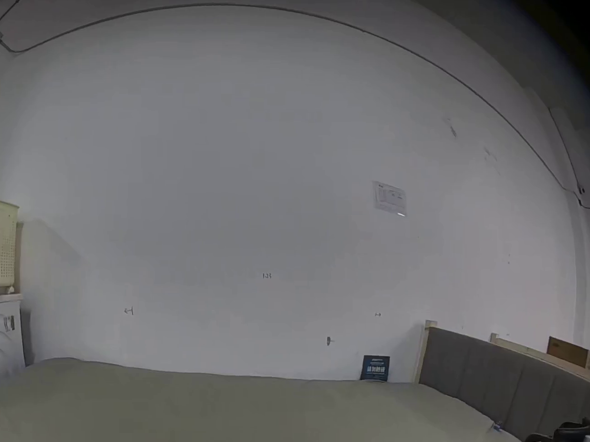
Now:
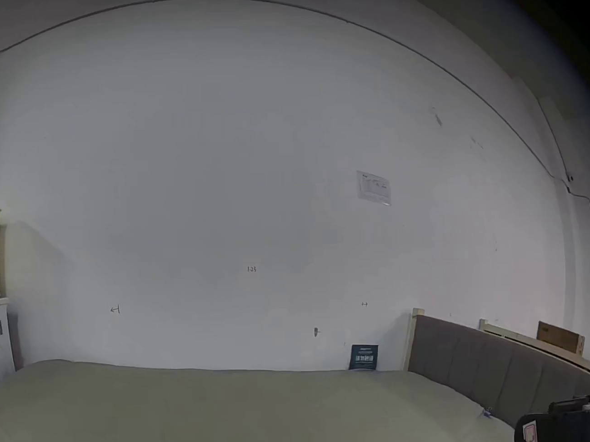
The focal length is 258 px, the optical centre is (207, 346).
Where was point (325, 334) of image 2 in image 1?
[337, 343]
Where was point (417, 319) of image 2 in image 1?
[429, 331]
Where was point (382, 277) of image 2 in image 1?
[395, 288]
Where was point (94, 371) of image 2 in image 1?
[104, 371]
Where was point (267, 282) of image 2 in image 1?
[280, 290]
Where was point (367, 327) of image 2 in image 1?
[379, 338]
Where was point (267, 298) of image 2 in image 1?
[279, 305]
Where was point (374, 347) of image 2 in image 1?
[386, 358]
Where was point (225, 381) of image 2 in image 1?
[235, 387]
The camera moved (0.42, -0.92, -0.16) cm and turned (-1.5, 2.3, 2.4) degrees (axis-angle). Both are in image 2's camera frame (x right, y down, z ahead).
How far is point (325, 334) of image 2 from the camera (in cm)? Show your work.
In image 1: (337, 343)
Lens distortion: too large to triangulate
Depth by eye ≈ 120.4 cm
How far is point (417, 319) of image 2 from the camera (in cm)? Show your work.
In image 1: (429, 331)
Lens distortion: too large to triangulate
Depth by eye ≈ 108.2 cm
